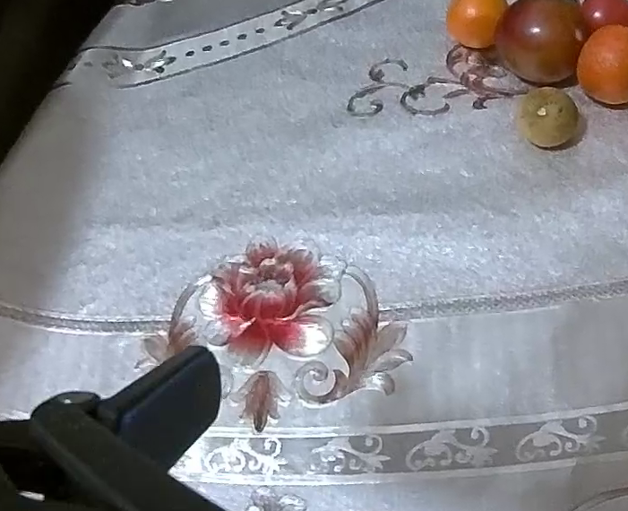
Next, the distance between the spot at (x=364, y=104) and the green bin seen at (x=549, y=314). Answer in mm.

I can't find the green bin in this picture.

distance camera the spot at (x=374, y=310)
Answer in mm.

Around 247 mm.

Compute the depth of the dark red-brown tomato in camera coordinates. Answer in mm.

Maybe 263 mm.

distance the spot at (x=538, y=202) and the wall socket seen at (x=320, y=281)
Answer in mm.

I can't answer that: there isn't a wall socket in the photo.

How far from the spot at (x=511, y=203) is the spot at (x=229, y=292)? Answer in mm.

Approximately 117 mm.

